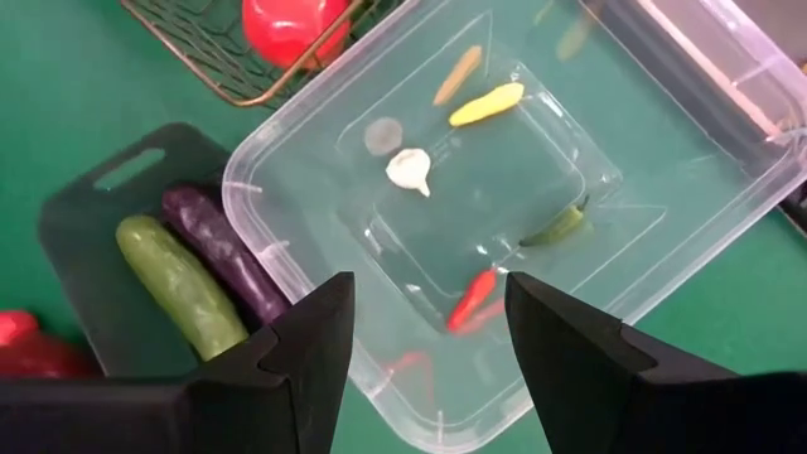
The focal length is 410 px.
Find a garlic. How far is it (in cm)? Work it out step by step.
Location: (409, 169)
Edge pixels: (386, 170), (427, 172)
Apparent size = √((427 − 386)² + (172 − 170)²) = 41 px
True size ≈ 3.4 cm
Distance from the camera = focal length × true size ÷ apparent size = 410 × 3.4 ÷ 41 = 34.0 cm
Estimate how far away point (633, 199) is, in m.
0.336
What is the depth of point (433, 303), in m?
0.344
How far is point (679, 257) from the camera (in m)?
0.199
